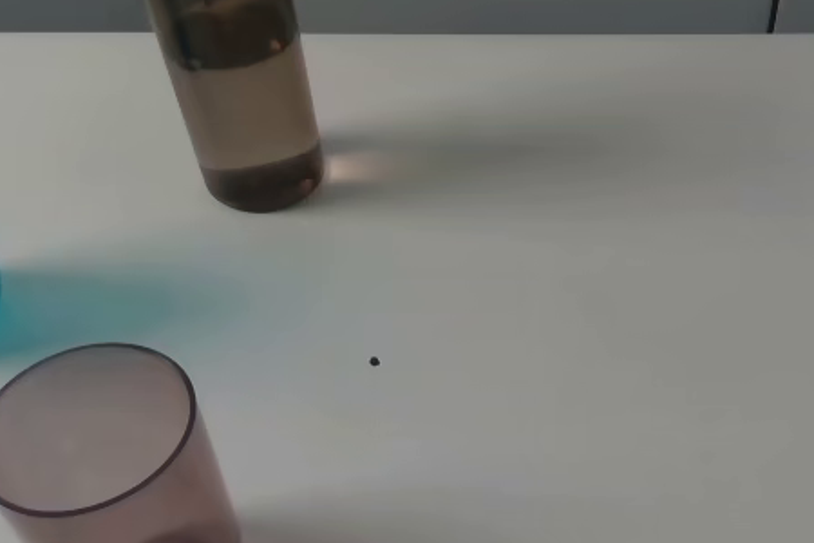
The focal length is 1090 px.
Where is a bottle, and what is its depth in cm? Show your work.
Location: (241, 71)
Opposite edges: (167, 65), (299, 39)
Apparent size = √((299 − 167)² + (65 − 39)²) = 135 px
Physical size ≈ 6.1 cm
Distance = focal length × physical size ÷ apparent size = 1090 × 6.1 ÷ 135 = 49.3 cm
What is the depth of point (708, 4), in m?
0.77
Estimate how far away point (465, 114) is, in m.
0.61
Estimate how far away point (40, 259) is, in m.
0.54
